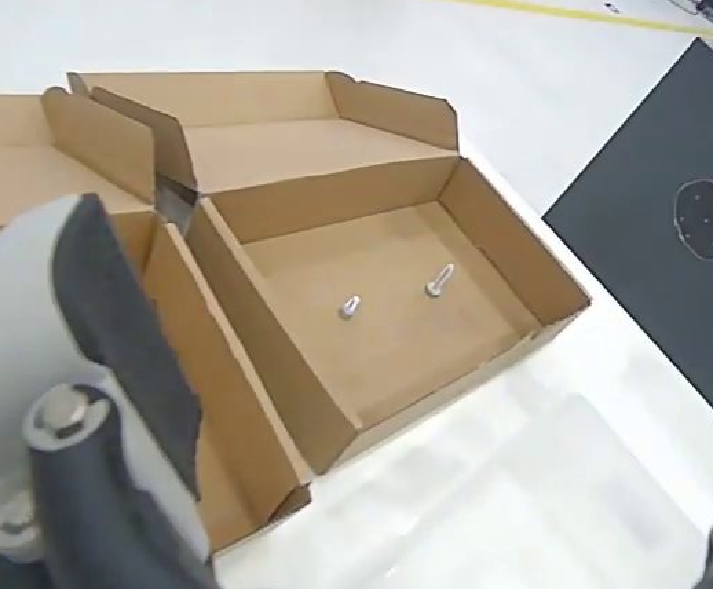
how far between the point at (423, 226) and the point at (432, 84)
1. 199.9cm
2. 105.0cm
1

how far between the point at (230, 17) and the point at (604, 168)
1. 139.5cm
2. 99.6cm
1

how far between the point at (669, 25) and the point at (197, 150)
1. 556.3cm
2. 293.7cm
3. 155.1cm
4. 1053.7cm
1

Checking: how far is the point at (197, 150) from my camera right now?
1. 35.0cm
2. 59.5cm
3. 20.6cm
2

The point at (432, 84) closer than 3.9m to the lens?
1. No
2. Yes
2

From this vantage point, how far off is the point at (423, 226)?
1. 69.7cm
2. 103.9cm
1

